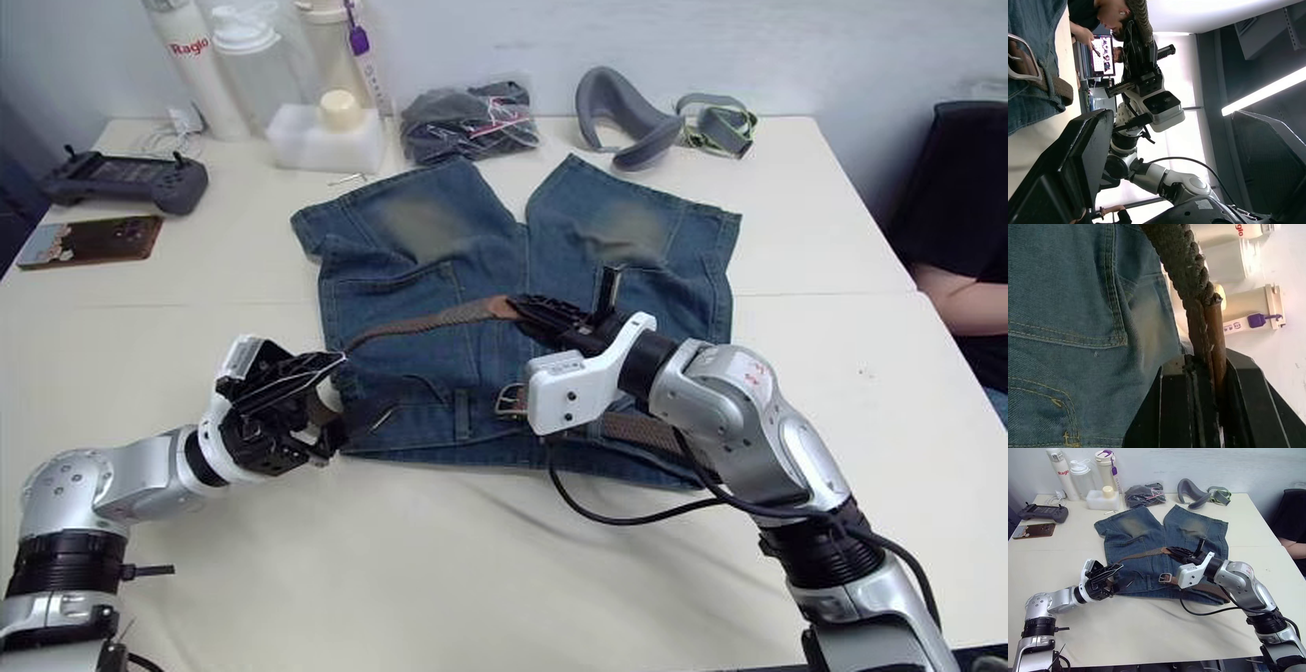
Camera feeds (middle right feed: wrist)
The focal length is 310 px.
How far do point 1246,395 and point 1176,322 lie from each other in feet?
1.577

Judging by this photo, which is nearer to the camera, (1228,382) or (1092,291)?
(1228,382)

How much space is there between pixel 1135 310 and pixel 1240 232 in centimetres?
39.1

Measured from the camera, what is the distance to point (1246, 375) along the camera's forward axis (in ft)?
0.236

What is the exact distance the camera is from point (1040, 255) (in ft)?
0.793

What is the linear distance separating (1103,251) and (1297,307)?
0.459m

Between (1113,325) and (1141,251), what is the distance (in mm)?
99

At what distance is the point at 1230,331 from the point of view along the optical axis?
0.600m

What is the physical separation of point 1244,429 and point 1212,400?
12 millimetres

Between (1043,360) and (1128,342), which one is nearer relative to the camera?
(1043,360)

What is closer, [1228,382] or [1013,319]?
[1228,382]

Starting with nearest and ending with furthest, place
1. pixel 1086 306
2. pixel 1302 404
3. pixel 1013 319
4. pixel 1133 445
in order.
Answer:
1. pixel 1133 445
2. pixel 1013 319
3. pixel 1086 306
4. pixel 1302 404

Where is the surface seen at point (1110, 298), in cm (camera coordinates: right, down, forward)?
(-4.6, -3.8, 32.0)

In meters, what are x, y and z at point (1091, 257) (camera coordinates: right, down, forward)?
(-0.064, -0.077, 0.309)

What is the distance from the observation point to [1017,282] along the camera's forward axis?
0.707 ft

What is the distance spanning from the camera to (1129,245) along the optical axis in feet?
1.165

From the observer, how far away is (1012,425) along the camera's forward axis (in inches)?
7.60

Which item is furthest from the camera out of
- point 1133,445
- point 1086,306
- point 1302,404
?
point 1302,404

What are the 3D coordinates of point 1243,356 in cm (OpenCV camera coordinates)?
(2.3, 0.6, 8.0)

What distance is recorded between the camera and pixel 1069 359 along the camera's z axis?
25.3cm

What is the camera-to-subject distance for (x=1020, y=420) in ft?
0.655

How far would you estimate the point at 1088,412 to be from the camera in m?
0.263

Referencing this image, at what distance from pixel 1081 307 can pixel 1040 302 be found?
51 mm
